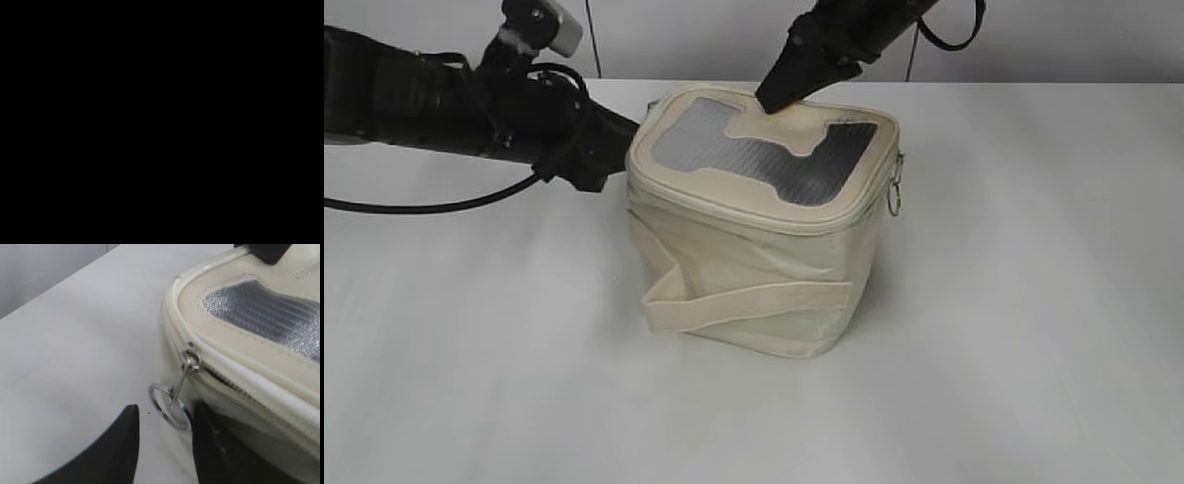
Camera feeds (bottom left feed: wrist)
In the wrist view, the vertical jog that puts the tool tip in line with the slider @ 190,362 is 3.7 cm up.
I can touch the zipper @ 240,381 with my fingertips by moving 2.6 cm right, 3.6 cm up and 2.0 cm back.
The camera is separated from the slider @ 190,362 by 10.3 cm.
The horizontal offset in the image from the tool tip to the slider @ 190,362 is 1.0 cm right.
